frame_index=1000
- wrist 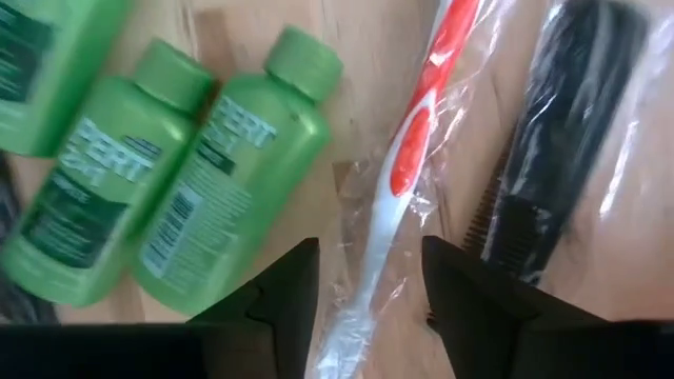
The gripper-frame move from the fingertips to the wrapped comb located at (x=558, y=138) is 0.062 m to the right, 0.032 m up and 0.017 m forward.
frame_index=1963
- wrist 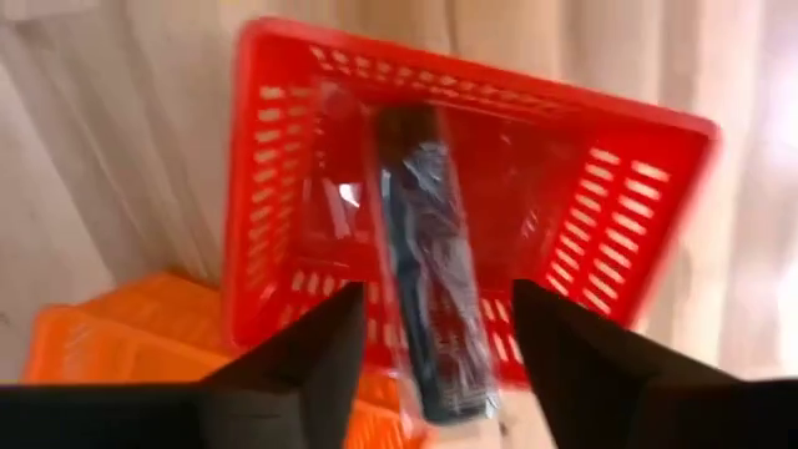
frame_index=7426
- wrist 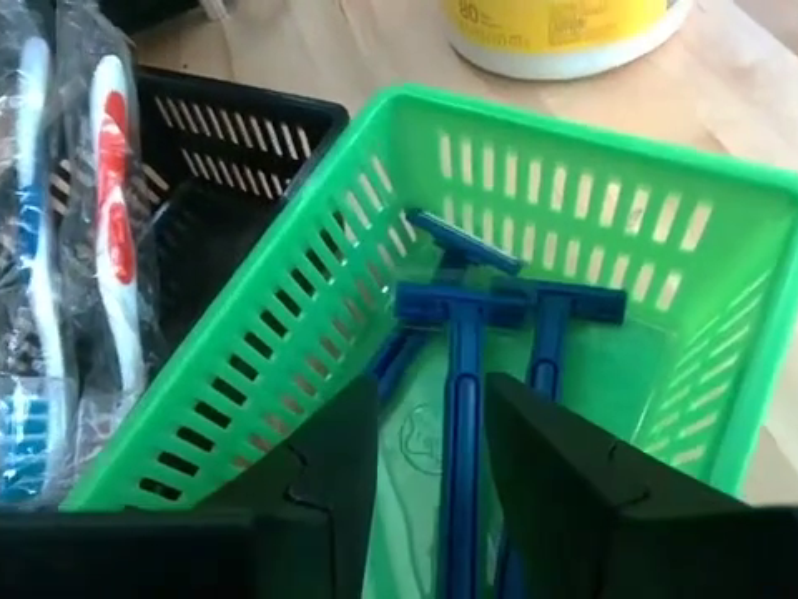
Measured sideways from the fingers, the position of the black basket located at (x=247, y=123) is 0.061 m to the left.
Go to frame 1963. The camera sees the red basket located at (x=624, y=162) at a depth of 0.161 m.
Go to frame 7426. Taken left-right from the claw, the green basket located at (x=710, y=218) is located 0.067 m to the right.
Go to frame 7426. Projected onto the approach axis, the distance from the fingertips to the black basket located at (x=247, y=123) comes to 0.103 m.
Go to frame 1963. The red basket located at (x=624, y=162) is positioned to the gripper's right.
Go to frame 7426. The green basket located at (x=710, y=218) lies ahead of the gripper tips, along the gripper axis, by 0.032 m.
